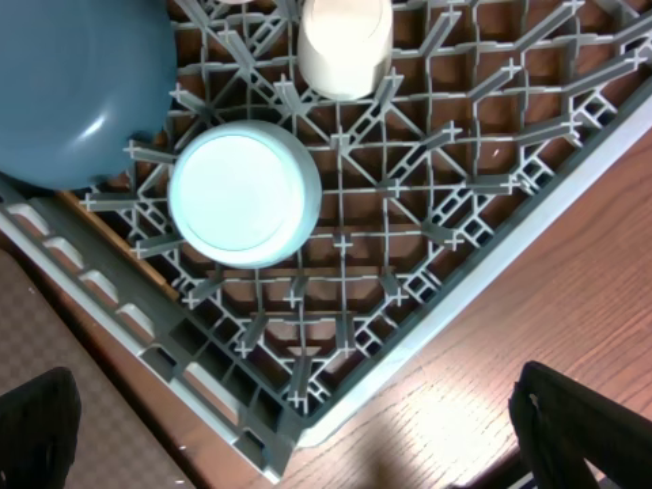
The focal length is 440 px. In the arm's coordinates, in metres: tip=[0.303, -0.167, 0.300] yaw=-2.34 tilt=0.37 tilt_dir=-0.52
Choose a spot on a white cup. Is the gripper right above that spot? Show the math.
White cup: pixel (344, 34)
Where the gripper would land: (323, 258)
Offset right in the picture ≈ 0.015 m
Offset up in the picture ≈ 0.155 m
Picture right, in the arm's axes = (cos(yaw), sin(yaw)) = (cos(-2.34), sin(-2.34)) = (-0.696, -0.718)
Picture up, in the arm's axes = (-sin(yaw), cos(yaw)) = (0.718, -0.696)
Move = offset right * picture right + offset up * picture up = 0.015 * (-0.696, -0.718) + 0.155 * (0.718, -0.696) = (0.101, -0.119) m
Target = tip + move = (0.303, -0.167) + (0.101, -0.119) = (0.404, -0.286) m
Length of the move = sqrt(0.101^2 + (-0.119)^2) = 0.156 m
Lined up (within 0.02 m)? 0.156 >= 0.02, so no
